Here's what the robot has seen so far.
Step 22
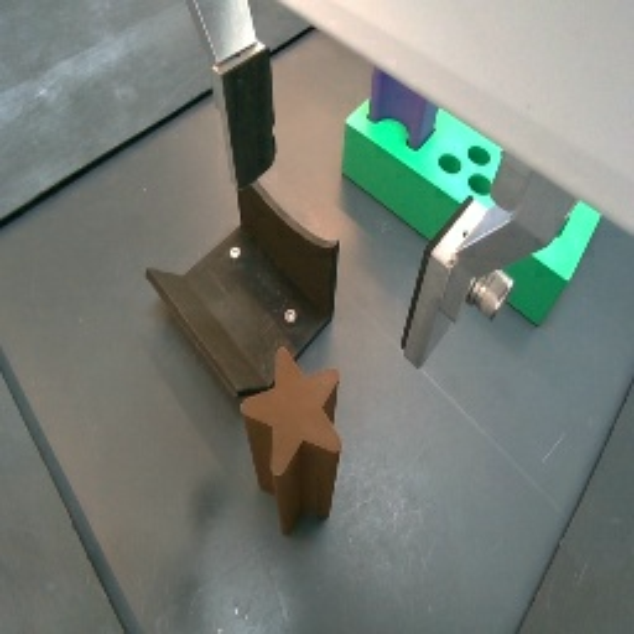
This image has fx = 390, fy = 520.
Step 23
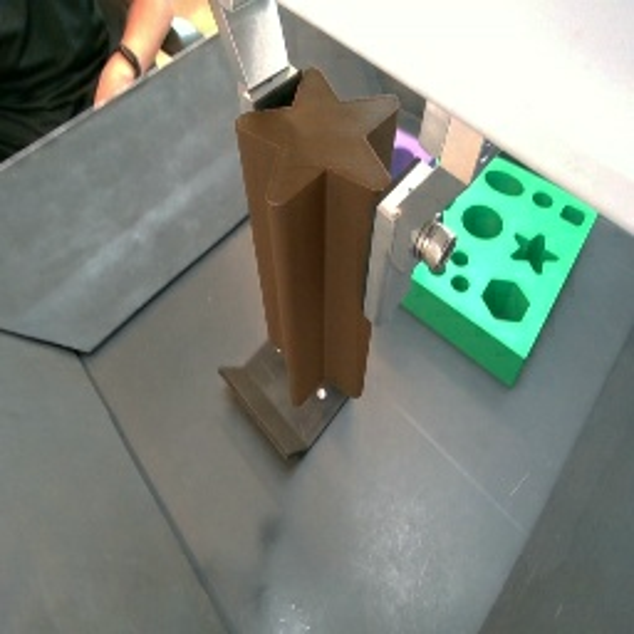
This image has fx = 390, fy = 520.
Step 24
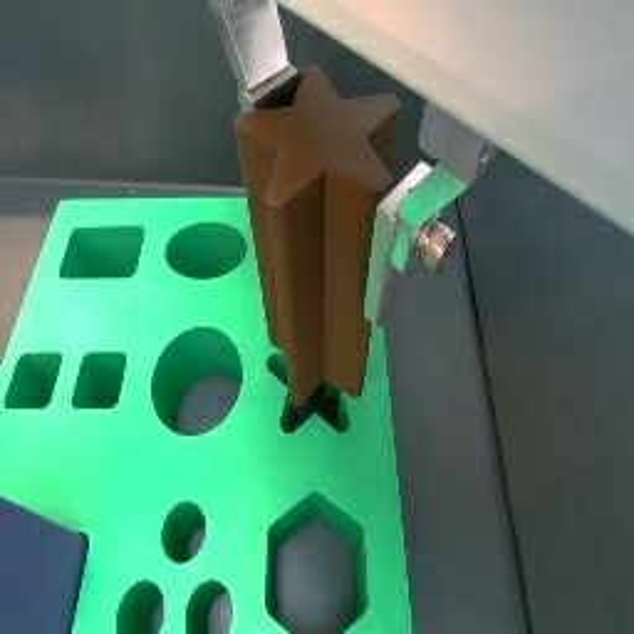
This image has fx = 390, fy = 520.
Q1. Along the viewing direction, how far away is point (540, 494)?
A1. 231 millimetres

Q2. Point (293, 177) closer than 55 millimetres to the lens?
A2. no

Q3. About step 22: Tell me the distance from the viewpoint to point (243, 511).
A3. 274 millimetres

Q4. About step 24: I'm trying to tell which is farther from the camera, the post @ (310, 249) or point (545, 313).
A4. point (545, 313)

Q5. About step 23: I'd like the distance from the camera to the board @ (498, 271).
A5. 470 millimetres

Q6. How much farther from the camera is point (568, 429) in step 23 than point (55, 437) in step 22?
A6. 127 millimetres

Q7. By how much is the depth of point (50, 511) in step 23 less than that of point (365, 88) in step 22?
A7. 149 millimetres

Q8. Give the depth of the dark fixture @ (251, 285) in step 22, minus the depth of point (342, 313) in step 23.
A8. 207 millimetres

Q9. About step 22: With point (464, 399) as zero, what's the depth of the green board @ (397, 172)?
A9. 60 millimetres

